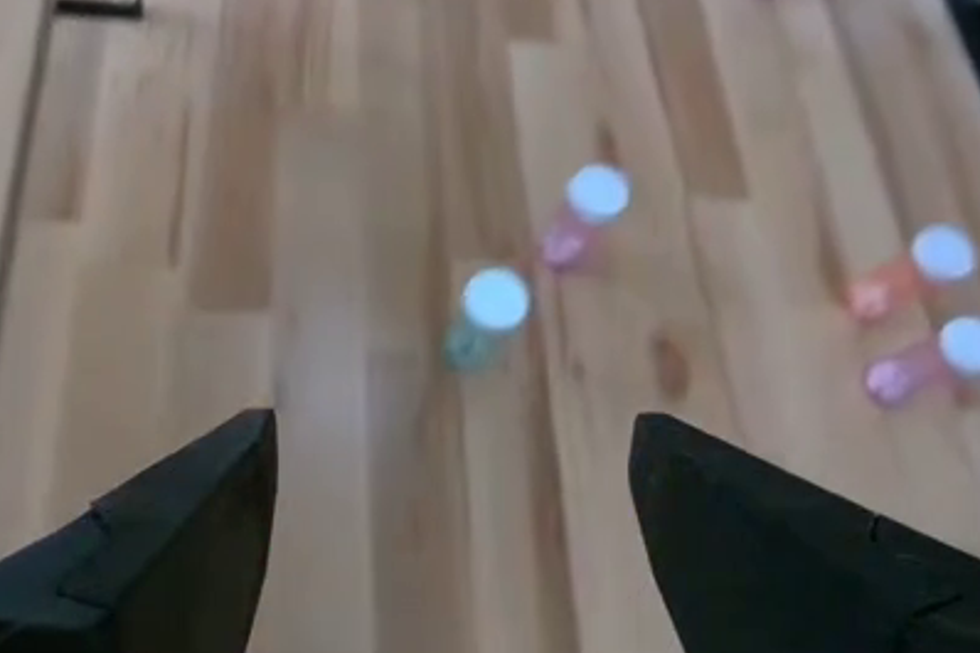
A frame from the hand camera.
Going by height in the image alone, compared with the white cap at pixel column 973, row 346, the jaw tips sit lower.
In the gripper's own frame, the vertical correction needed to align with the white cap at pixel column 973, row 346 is 7.8 centimetres down.
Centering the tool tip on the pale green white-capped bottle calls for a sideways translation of 2.7 centimetres to the right.
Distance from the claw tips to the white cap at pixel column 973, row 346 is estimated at 34.4 centimetres.
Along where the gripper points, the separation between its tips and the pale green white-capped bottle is 20.4 centimetres.
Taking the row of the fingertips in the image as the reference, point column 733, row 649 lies below it.
